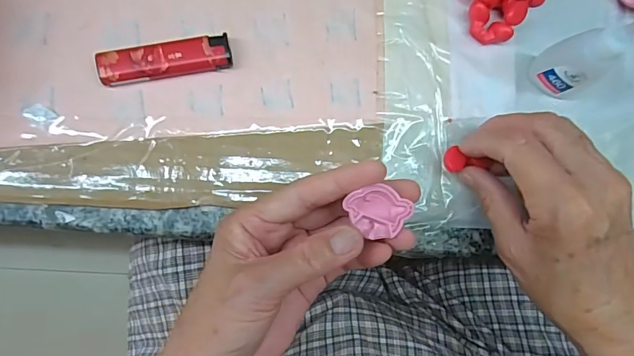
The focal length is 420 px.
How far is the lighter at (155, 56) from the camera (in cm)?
24.8
